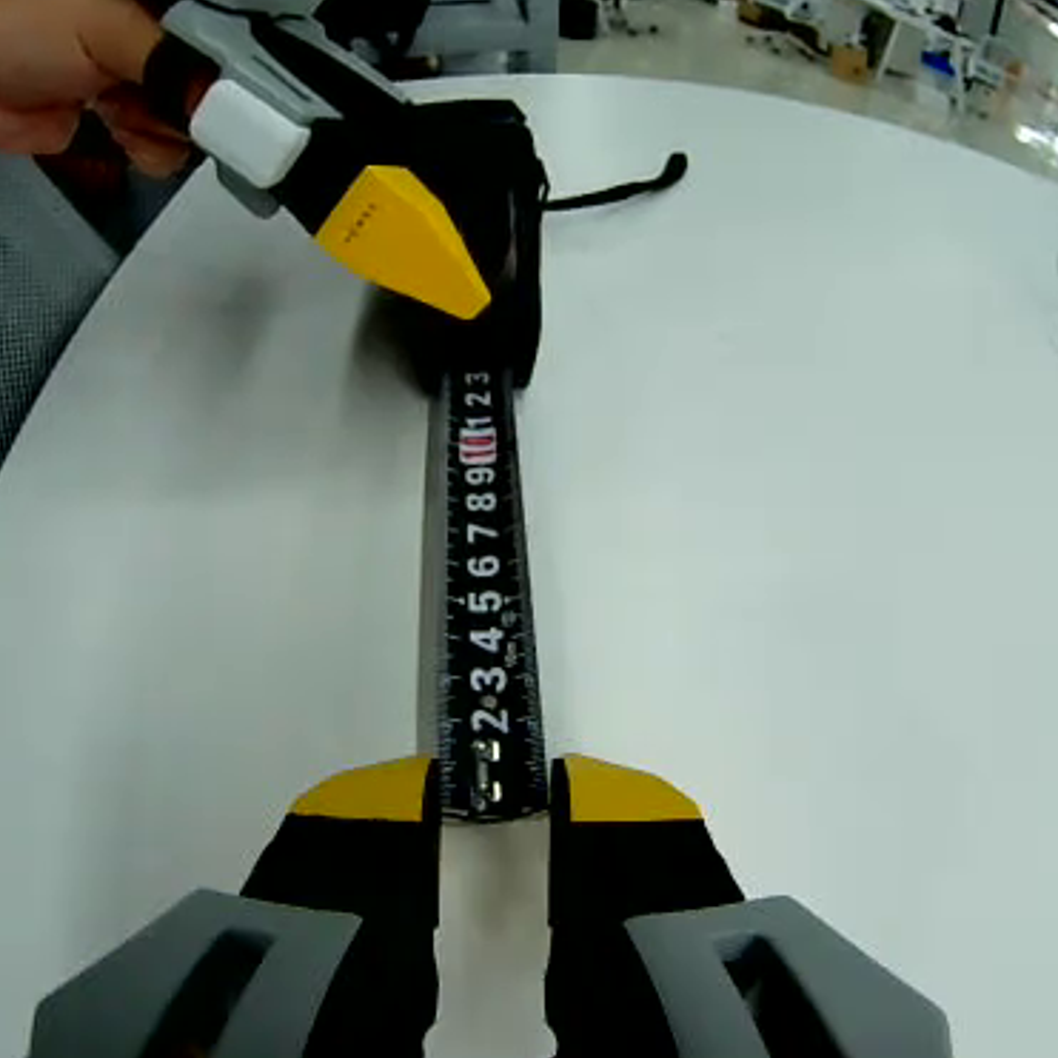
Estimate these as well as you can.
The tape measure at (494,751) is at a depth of 114 millimeters.
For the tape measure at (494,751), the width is 20 millimeters.
